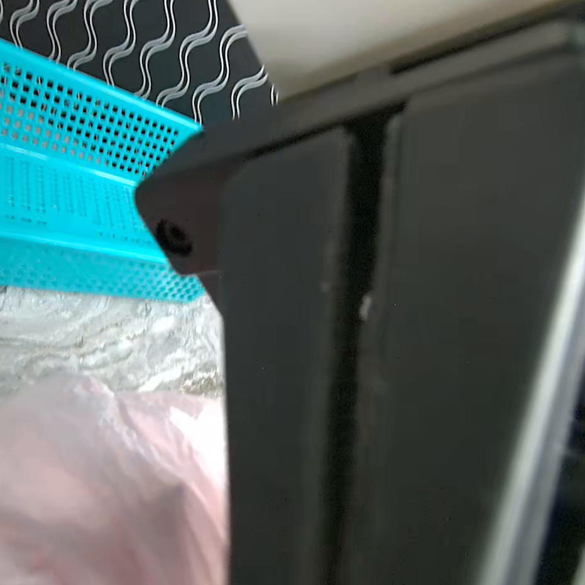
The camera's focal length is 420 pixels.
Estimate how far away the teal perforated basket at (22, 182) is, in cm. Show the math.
Real size ≈ 24.2 cm
Endpoints: (13, 285), (35, 55)
Size in pixels = sqrt((35 - 13)^2 + (285 - 55)^2) = 231 px
Distance = focal length * real size / size in pixels = 420 * 24.2 / 231 = 44.0 cm
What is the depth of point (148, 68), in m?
0.57
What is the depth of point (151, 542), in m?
0.19
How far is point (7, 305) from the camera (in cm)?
38.6
